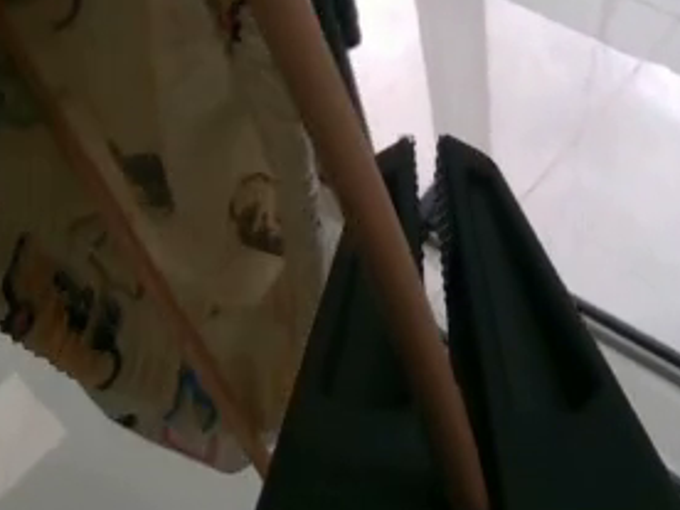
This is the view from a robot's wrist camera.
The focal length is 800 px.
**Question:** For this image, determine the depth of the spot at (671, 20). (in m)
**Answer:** 1.299 meters.

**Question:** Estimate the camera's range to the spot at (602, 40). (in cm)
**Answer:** 130.8 centimeters.

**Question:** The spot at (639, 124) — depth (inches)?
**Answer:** 48.2 inches.

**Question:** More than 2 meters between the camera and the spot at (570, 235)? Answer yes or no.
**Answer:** No.

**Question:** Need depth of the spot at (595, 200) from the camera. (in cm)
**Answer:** 118.1 centimeters.

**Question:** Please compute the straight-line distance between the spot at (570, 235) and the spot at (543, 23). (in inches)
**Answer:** 16.3 inches.

